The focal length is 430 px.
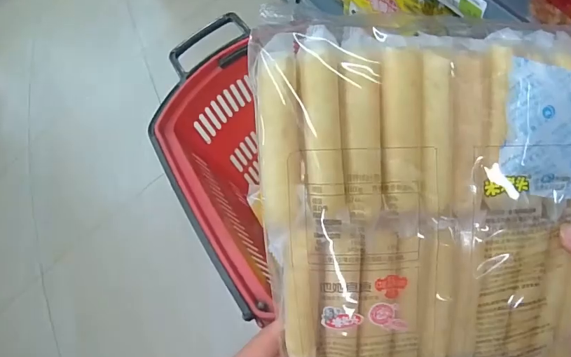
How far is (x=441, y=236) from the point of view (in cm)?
20.6

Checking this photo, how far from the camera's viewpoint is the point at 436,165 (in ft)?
0.65

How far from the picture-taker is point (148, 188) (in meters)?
1.03

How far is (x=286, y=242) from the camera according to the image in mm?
205

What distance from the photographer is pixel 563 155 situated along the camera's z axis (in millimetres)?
176

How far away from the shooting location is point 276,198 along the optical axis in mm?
202

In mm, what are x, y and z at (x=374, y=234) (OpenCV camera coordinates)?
(43, 27, 208)

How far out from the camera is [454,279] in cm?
21.0

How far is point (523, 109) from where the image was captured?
178 mm

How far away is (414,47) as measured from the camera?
18.7cm
